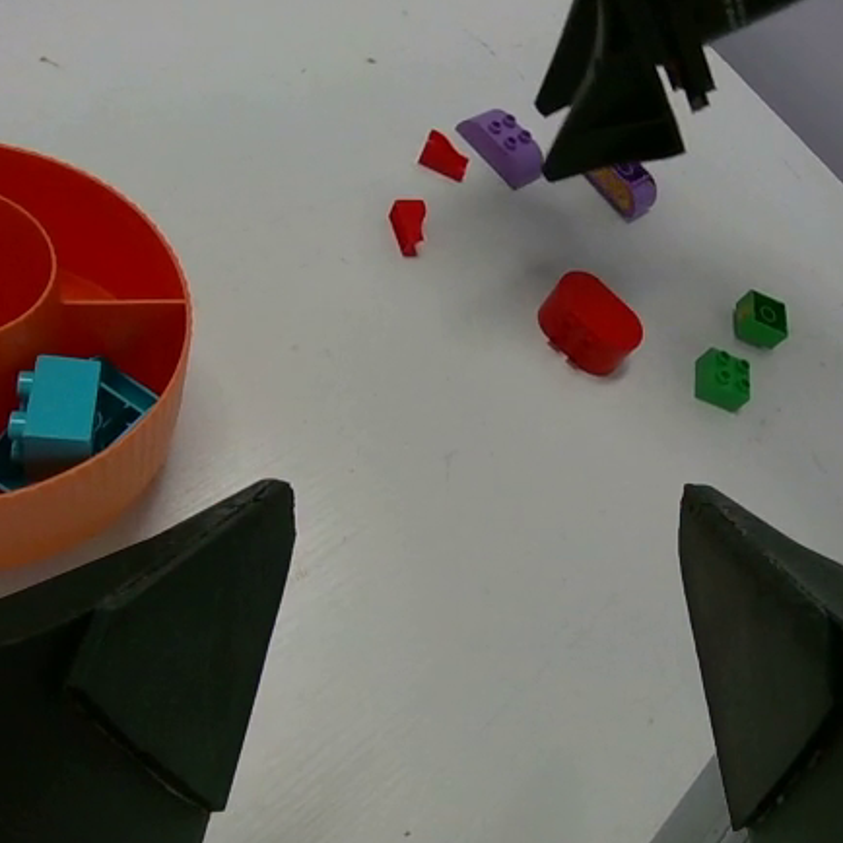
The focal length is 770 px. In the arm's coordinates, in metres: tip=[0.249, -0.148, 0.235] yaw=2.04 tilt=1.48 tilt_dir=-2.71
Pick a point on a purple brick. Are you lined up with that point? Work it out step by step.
Purple brick: pixel (496, 136)
Going straight down, the gripper lands at: (289, 717)
Error right in the image: about 0.072 m
Error up in the image: about 0.384 m
Image right, in the arm's axes = (cos(yaw), sin(yaw)) = (cos(2.04), sin(2.04)) = (-0.452, 0.892)
Image up, in the arm's axes = (-sin(yaw), cos(yaw)) = (-0.892, -0.452)
Move = error right * image right + error up * image up = 0.072 * (-0.452, 0.892) + 0.384 * (-0.892, -0.452) = (-0.375, -0.109) m
New position = tip + move = (0.249, -0.148) + (-0.375, -0.109) = (-0.126, -0.257) m
Distance to move = sqrt((-0.375)^2 + (-0.109)^2) = 0.391 m
Lined up (within 0.02 m)? 0.391 >= 0.02, so no
